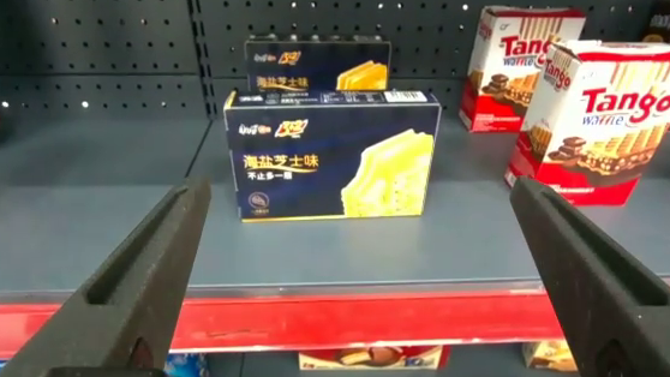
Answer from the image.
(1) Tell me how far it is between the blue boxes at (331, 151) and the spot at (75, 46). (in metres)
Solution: roughly 0.352 metres
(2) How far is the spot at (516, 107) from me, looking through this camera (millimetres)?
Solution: Looks like 450 millimetres.
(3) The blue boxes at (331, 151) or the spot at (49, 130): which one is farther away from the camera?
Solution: The spot at (49, 130) is the more distant one.
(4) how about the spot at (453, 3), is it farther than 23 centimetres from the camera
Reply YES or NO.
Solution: YES.
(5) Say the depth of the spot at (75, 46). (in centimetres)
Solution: 44.5 centimetres, roughly.
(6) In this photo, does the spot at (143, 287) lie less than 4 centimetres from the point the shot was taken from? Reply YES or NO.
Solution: NO.
